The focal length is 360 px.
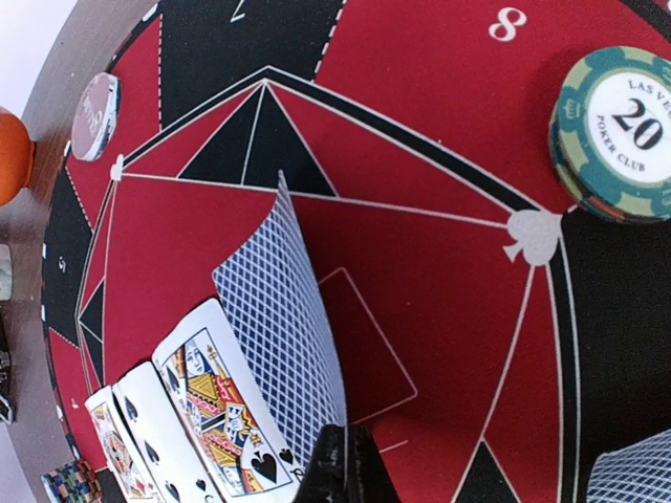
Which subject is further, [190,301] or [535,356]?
[190,301]

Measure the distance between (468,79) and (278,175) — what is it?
6.9 cm

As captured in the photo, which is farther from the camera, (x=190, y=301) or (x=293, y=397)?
(x=190, y=301)

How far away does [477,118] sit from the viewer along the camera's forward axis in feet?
0.297

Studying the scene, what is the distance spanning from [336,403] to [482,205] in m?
0.070

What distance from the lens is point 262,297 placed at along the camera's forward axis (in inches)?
4.53

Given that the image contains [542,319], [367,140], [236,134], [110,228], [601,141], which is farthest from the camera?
[110,228]

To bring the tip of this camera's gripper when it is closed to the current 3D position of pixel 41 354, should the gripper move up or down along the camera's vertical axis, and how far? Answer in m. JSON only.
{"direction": "down", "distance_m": 0.052}

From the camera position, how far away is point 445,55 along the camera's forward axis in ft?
0.309

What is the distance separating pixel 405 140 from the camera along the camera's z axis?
0.100 meters

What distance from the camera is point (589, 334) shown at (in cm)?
7.6

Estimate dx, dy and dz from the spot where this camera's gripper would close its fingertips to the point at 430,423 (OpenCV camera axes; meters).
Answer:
(0.025, -0.003, 0.003)

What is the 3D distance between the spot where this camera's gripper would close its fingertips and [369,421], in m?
0.014

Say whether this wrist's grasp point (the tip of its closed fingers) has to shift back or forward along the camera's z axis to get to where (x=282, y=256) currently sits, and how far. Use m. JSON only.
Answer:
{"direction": "forward", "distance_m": 0.019}

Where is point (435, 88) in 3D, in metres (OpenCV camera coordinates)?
(0.028, -0.047, 0.096)

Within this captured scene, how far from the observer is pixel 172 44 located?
15.6cm

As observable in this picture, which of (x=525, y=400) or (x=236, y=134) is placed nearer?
(x=525, y=400)

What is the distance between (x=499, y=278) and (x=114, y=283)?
0.616 ft

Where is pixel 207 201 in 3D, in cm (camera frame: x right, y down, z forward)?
(-5.4, -1.9, 13.6)

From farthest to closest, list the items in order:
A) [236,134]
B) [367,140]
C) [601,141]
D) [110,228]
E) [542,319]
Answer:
[110,228], [236,134], [367,140], [542,319], [601,141]

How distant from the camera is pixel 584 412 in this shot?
0.245 feet

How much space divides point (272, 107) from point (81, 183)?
6.78 inches

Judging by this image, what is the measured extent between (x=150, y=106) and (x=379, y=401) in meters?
0.176

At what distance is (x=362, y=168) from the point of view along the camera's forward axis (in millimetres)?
106

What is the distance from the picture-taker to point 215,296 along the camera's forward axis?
0.133m

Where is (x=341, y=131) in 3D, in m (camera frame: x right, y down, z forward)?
(0.000, -0.037, 0.109)

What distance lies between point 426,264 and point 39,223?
34.8 centimetres
